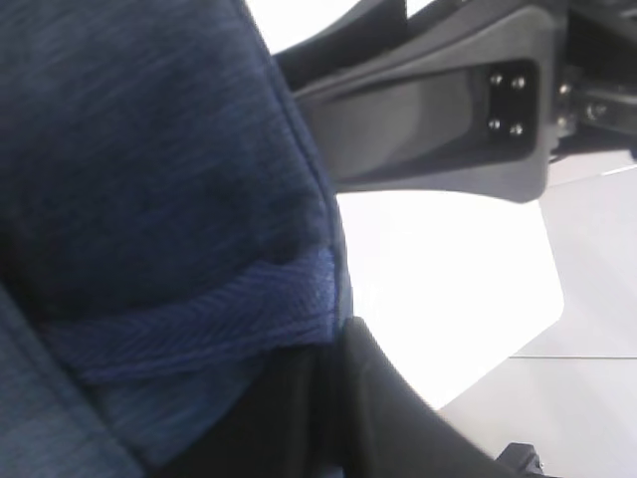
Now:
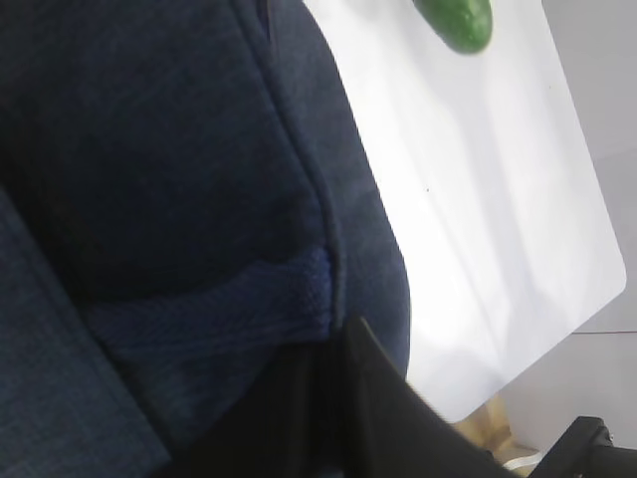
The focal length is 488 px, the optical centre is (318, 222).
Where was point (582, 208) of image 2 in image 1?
[523, 233]
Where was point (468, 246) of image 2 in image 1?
[408, 265]
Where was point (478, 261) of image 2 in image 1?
[417, 281]
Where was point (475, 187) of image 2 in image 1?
[418, 206]
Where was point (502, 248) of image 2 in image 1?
[442, 269]
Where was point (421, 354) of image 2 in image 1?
hidden
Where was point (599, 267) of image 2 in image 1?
[537, 292]
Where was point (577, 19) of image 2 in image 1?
hidden
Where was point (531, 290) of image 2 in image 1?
[470, 312]
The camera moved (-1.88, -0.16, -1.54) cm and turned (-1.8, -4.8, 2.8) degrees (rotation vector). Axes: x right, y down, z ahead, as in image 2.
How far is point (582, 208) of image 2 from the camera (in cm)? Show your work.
Match in image 1: (523, 233)
Lens distortion: small
Corrected for the turn = (523, 233) rotated by (1.8, 4.8, -2.8) degrees = (573, 206)
Shift in x = 573 - 582 = -9 px, too small to triangulate
Depth by eye ~ 61.6 cm
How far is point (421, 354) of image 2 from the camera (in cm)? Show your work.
Match in image 1: hidden, so can't triangulate
Depth by eye ~ 40.8 cm
